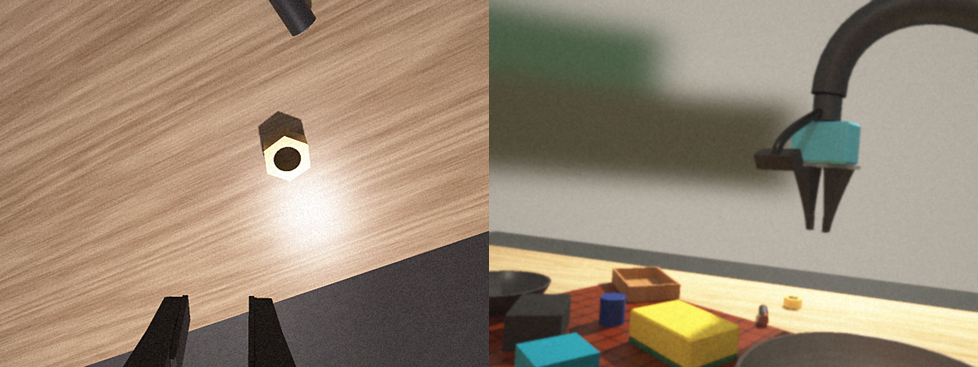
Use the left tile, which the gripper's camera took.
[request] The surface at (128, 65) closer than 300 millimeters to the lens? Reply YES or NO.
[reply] YES
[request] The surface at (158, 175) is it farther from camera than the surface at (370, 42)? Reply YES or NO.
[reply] YES
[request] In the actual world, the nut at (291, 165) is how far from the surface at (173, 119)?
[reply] about 76 millimeters
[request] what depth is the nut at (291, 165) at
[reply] about 228 millimeters
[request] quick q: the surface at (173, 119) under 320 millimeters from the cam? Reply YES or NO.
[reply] YES
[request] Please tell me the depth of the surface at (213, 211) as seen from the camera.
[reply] about 254 millimeters
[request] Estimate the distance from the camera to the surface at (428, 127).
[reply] about 223 millimeters
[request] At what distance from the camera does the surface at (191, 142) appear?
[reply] about 229 millimeters
